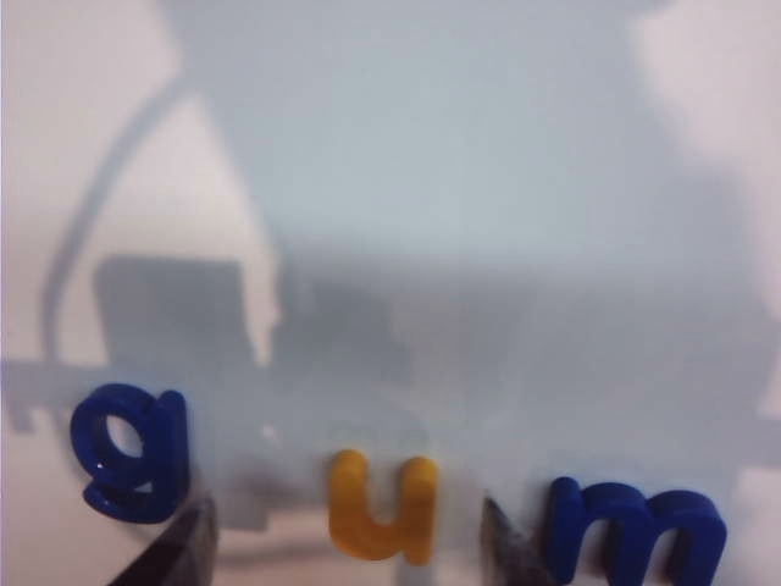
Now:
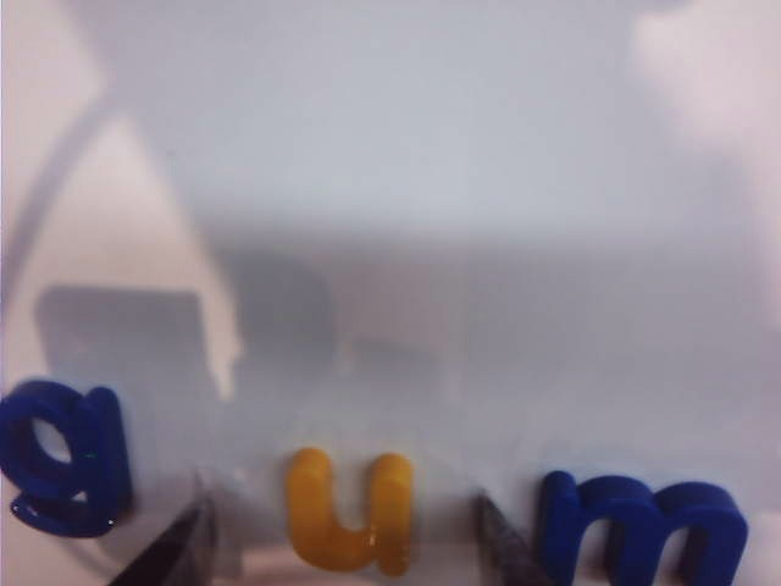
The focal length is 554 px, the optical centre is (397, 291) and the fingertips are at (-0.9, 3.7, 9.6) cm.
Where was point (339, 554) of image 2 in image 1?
[371, 546]
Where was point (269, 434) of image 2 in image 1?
[311, 432]
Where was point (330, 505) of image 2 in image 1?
[365, 501]
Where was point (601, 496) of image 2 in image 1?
[601, 499]
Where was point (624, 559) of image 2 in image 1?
[619, 558]
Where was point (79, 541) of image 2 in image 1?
[143, 526]
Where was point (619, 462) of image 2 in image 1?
[617, 470]
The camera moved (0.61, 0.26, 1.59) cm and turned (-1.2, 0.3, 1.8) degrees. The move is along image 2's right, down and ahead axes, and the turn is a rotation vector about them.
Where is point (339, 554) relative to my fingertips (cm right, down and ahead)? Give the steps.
In image 1: (371, 546)
Lens distortion: small
Without the rotation = (371, 546) rotated by (1.2, -0.3, -1.8) degrees = (376, 533)
Parallax in x = 376 − 339 = 37 px
Pixels from centre = 376 − 397 = -21 px
Depth = (focal length × move right − pixels from centre × move ahead) / parallax = (554 × 0.61 − (-21) × 1.59) / 37 = (337.94 − (-33.39)) / 37 = 371.33 / 37 = 10.0 cm
Right of the camera = (x − centre x) × depth / focal length = (339 − 397) × 10.0 / 554 = -1.0 cm
Down from the camera = (y − centre y) × depth / focal length = (554 − 291) × 10.0 / 554 = 4.7 cm
From the fingertips = (right, down, depth) − fingertips = (-1.0, 4.7, 10.0) − (-0.9, 3.7, 9.6) = (-0.1, 1.0, 0.4) cm
Would the fingertips close on that exact spot? maybe
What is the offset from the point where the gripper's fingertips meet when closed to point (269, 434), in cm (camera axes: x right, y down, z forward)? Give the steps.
In image 1: (311, 432)
Lens distortion: small
Without the rotation = (311, 432) rotated by (1.2, -0.3, -1.8) degrees = (313, 422)
Parallax in x = 313 − 269 = 44 px
Pixels from centre = 313 − 397 = -84 px
Depth = (focal length × move right − pixels from centre × move ahead) / parallax = (554 × 0.61 − (-84) × 1.59) / 44 = (337.94 − (-133.56)) / 44 = 471.5 / 44 = 10.7 cm
Right of the camera = (x − centre x) × depth / focal length = (269 − 397) × 10.7 / 554 = -2.5 cm
Down from the camera = (y − centre y) × depth / focal length = (434 − 291) × 10.7 / 554 = 2.8 cm
From the fingertips = (right, down, depth) − fingertips = (-2.5, 2.8, 10.7) − (-0.9, 3.7, 9.6) = (-1.6, -0.9, 1.1) cm
Would the fingertips close on that exact spot? maybe
